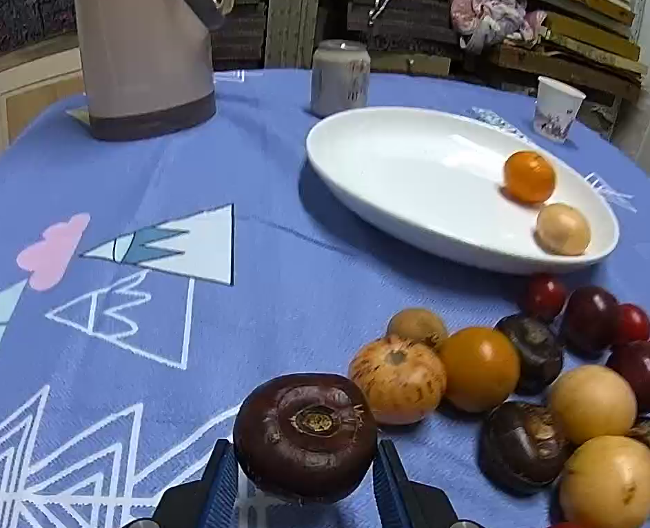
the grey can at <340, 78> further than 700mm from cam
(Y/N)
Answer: N
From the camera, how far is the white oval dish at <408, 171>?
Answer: around 360mm
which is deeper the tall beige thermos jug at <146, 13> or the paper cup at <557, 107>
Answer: the paper cup
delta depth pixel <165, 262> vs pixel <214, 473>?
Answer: around 154mm
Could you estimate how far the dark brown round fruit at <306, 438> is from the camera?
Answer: around 106mm
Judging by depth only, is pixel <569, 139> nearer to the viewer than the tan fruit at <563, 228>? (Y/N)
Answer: N
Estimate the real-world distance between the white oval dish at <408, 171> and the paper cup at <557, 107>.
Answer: around 330mm
